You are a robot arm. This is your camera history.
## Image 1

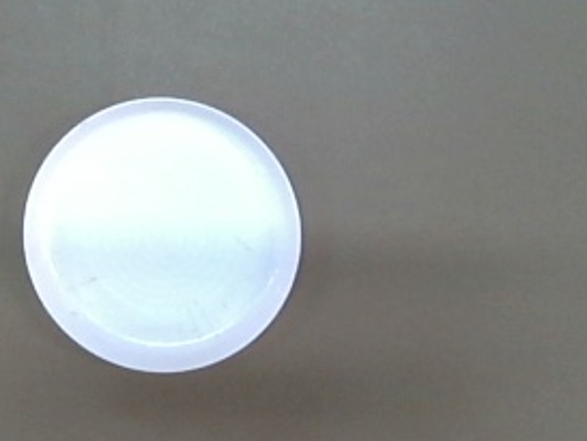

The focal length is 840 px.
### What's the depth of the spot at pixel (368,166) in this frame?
575mm

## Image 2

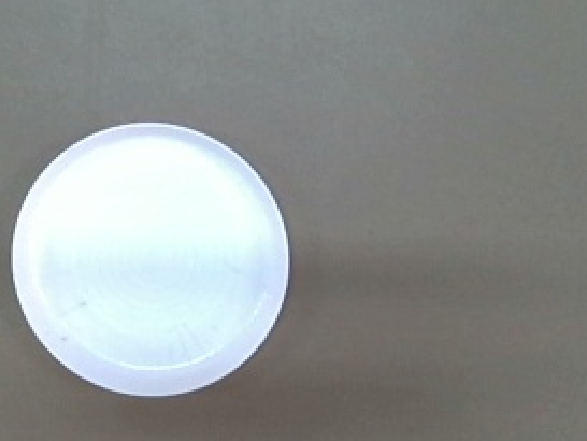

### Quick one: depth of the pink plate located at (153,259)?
563mm

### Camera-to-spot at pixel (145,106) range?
558mm

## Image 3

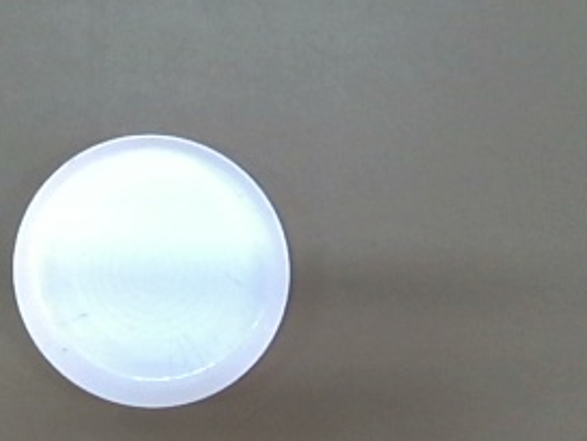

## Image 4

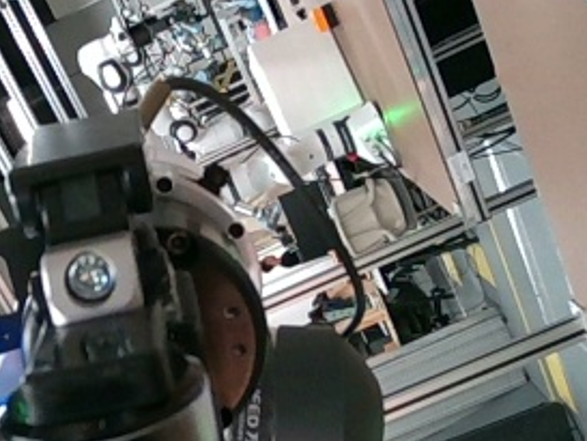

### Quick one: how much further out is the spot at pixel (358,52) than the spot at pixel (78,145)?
2478mm

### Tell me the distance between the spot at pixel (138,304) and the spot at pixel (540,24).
1050mm

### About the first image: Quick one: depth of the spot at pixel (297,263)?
564mm

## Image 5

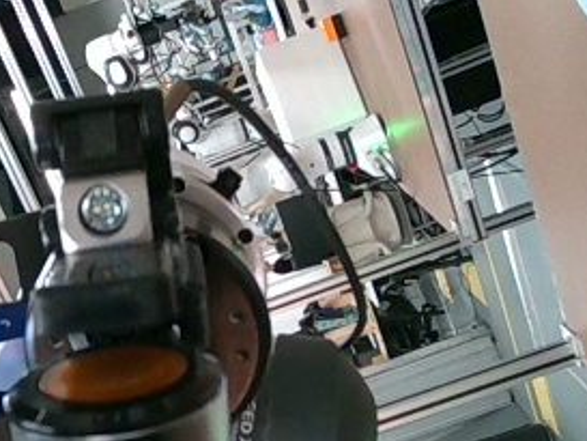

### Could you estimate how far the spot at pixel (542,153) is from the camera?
1336mm

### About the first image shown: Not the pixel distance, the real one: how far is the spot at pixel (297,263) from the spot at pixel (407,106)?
128mm

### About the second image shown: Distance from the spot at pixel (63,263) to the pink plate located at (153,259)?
62mm

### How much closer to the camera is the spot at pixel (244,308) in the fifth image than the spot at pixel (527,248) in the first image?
339mm

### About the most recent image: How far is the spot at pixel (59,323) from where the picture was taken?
146mm

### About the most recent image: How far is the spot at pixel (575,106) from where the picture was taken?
1145mm

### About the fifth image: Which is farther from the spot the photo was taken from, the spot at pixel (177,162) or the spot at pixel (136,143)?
the spot at pixel (177,162)

